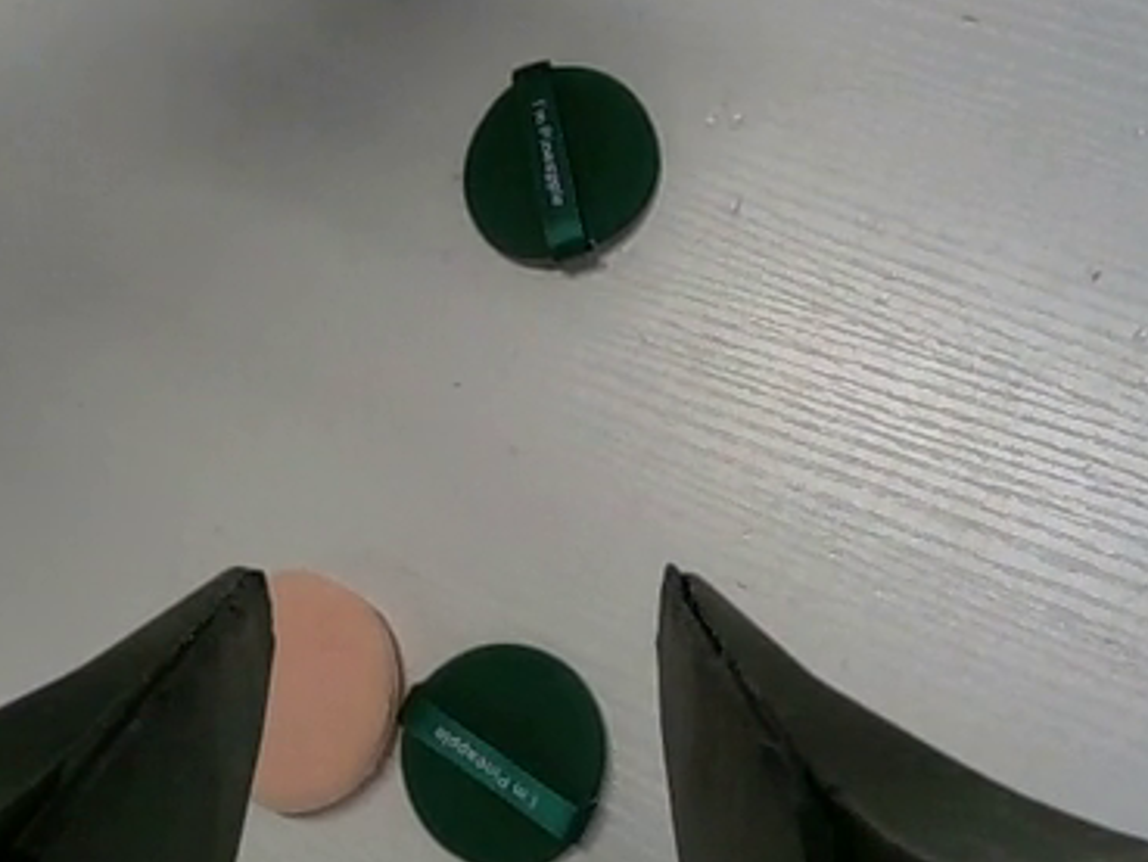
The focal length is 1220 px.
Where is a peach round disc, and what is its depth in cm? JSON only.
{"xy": [337, 670], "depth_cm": 30.5}
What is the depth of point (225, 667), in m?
0.126
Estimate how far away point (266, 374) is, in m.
0.338
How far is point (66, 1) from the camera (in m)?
0.396
